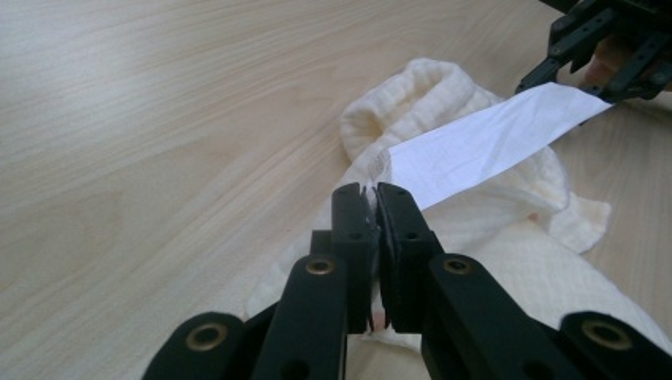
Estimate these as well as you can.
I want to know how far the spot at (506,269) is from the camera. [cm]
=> 17.3
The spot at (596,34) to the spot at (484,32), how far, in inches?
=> 4.9
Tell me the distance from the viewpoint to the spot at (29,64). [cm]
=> 18.2
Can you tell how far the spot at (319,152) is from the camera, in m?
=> 0.194
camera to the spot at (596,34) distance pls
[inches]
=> 9.8
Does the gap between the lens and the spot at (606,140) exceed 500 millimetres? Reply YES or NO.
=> NO
